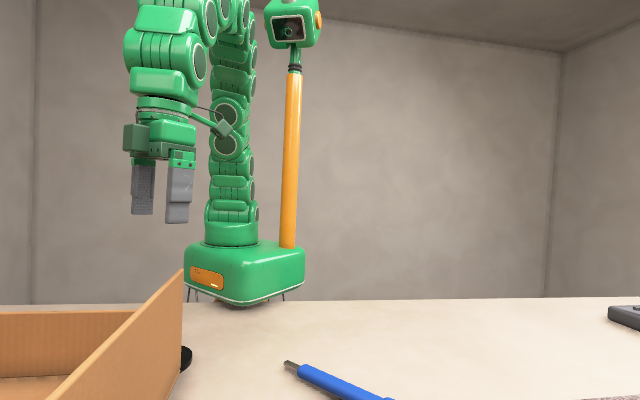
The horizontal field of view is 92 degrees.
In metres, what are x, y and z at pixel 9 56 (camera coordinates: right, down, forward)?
(-2.190, -1.012, 2.198)

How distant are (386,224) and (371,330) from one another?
2294 mm

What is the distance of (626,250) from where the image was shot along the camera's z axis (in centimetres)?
259.7

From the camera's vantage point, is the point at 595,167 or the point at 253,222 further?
the point at 595,167

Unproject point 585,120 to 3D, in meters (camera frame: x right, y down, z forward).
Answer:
(2.539, -0.760, 2.980)

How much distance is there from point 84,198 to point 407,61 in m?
3.075

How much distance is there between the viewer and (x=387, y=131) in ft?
9.711

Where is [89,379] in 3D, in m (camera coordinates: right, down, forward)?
(-0.188, 0.147, 0.254)

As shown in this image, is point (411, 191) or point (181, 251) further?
point (411, 191)

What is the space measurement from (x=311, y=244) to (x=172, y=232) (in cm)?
121.0

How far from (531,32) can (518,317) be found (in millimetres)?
3059

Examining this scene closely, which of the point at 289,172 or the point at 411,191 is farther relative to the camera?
the point at 411,191

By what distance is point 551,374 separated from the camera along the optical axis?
61.0 cm

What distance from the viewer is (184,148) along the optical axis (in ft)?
1.376

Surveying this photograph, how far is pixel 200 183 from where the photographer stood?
2688 mm

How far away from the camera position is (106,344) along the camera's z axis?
0.285 meters

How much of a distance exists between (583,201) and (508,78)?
1.395 m

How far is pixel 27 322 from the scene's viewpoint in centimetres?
50.6

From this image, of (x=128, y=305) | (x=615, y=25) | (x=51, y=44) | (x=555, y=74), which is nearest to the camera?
(x=128, y=305)

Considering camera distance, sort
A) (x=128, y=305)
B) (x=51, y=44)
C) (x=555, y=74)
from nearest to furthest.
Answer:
(x=128, y=305) → (x=51, y=44) → (x=555, y=74)

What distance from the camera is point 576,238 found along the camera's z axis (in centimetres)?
301.6

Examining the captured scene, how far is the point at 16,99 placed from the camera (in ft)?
7.465

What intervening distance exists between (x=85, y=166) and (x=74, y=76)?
2.355 feet
